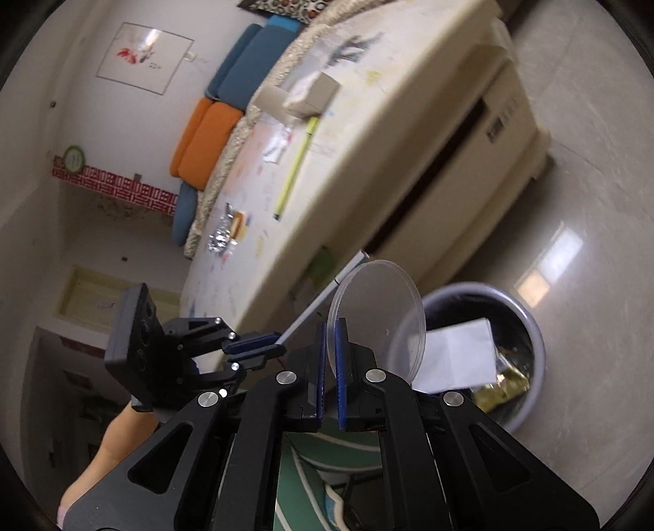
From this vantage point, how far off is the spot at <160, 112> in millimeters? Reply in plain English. The distance between the lens and the spot at <160, 112> is 1594 millimeters.
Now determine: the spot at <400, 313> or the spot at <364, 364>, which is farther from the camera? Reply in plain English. Depth comparison of the spot at <400, 313> and the spot at <364, 364>: the farther is the spot at <400, 313>.
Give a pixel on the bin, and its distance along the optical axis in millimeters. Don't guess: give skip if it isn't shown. <536, 347>, 208 millimeters
